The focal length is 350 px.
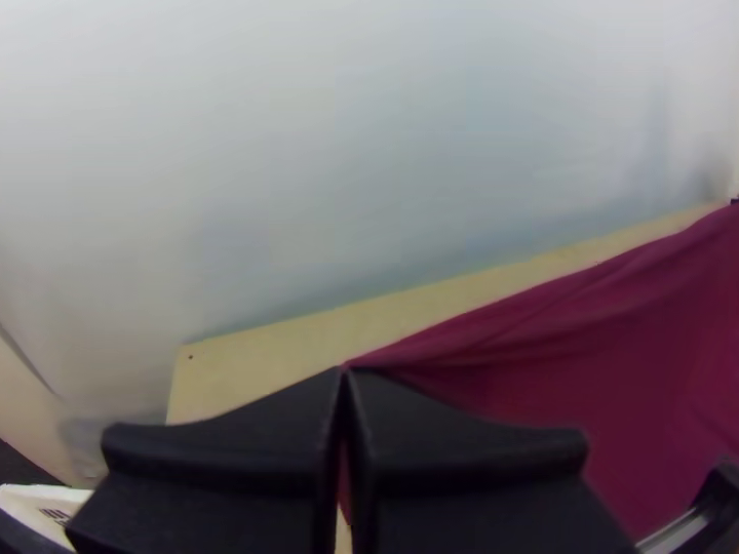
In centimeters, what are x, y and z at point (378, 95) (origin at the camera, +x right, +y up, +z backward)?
(1.2, 19.6, -35.0)

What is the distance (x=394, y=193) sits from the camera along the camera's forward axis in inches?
16.67

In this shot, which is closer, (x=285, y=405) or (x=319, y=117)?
(x=285, y=405)

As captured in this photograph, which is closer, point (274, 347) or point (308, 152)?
point (308, 152)

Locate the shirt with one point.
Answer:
(634, 339)

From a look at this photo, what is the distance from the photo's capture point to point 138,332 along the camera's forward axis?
44.7 cm

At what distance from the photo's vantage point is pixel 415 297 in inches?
18.30

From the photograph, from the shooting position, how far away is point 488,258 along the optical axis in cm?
51.5

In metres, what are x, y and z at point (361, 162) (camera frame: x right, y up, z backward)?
(-0.008, 0.131, -0.391)

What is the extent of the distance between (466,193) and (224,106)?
31.3cm

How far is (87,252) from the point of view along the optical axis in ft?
1.17

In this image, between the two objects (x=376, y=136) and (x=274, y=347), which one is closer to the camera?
(x=376, y=136)

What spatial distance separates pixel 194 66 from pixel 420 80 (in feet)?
0.79

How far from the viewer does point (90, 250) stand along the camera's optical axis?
358 millimetres

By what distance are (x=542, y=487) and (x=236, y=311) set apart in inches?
18.68

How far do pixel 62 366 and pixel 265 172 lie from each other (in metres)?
0.53

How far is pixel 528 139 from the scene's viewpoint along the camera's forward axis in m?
0.42

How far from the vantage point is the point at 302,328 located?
45.1 cm
